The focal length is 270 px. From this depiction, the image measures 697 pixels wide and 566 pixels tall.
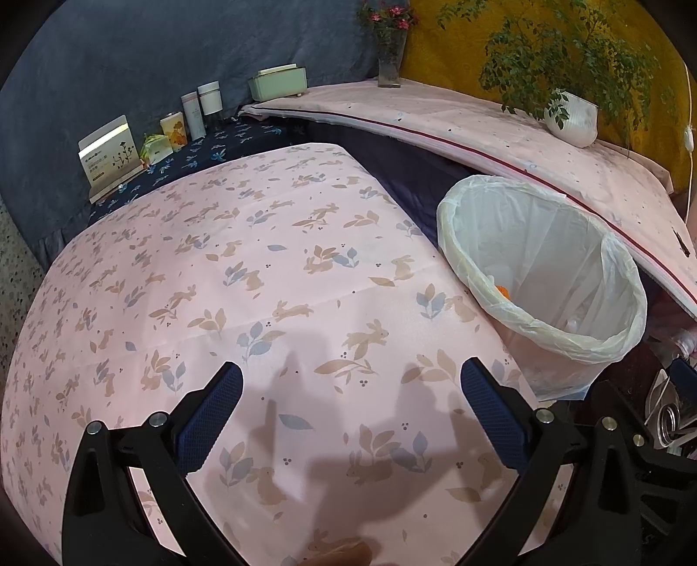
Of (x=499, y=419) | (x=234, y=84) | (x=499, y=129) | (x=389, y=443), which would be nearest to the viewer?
(x=499, y=419)

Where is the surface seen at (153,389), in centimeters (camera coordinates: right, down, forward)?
(-14.1, 7.7, 14.4)

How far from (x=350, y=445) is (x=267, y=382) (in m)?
0.064

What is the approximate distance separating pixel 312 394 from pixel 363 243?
5.32 inches

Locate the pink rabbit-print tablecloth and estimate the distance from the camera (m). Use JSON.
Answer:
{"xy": [243, 279], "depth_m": 0.213}

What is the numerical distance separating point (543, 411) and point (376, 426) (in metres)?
0.091

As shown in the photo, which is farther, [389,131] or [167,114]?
[167,114]

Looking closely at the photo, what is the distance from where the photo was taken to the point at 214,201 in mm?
318

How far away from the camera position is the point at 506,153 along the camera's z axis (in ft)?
0.994

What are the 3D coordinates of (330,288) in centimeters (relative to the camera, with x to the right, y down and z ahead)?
(-1.4, 0.4, 20.0)

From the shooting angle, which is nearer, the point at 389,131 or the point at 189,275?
the point at 189,275

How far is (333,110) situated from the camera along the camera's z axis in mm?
508

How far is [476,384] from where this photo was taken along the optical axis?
0.304 feet

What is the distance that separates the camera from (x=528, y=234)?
12.42 inches

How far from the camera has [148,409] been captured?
0.435 feet

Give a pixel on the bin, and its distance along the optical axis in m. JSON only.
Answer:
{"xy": [540, 279], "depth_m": 0.329}

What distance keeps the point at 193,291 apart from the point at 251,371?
0.336 feet

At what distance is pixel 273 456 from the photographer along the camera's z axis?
12.0 cm

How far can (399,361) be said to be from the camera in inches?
6.16
